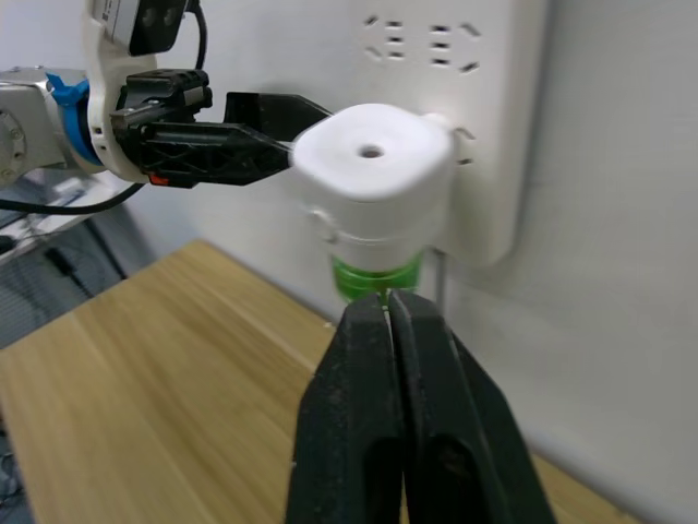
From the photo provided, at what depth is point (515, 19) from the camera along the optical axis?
0.483 feet

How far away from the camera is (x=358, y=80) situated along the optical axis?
19.7 cm

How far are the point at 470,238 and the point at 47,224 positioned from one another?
945 millimetres

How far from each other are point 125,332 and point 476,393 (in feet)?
1.695

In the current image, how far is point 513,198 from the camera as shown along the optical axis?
18.8cm

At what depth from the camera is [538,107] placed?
0.615ft

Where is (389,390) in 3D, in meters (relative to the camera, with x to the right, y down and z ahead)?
(0.006, 0.020, 0.064)

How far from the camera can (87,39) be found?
0.203 m

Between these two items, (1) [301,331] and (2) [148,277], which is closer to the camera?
(1) [301,331]

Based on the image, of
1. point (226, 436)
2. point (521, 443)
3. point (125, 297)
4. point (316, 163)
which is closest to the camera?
point (521, 443)

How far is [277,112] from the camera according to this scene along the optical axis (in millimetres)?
261

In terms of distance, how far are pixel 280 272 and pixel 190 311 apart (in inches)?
4.68

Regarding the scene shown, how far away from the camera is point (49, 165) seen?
0.246 m

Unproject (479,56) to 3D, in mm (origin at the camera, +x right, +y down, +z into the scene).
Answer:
(47, -76, 157)

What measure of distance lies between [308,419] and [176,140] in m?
0.185

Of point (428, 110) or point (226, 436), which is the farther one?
point (226, 436)

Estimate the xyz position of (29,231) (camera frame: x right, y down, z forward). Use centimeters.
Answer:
(-65.4, -5.3, 84.1)

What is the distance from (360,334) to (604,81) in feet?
0.522

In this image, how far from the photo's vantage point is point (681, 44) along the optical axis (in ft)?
0.483

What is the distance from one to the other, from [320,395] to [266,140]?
15.5cm

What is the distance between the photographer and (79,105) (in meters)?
0.226

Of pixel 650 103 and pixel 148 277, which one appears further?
pixel 148 277

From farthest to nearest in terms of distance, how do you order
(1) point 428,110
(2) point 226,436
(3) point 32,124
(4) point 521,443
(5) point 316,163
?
1. (2) point 226,436
2. (3) point 32,124
3. (1) point 428,110
4. (5) point 316,163
5. (4) point 521,443
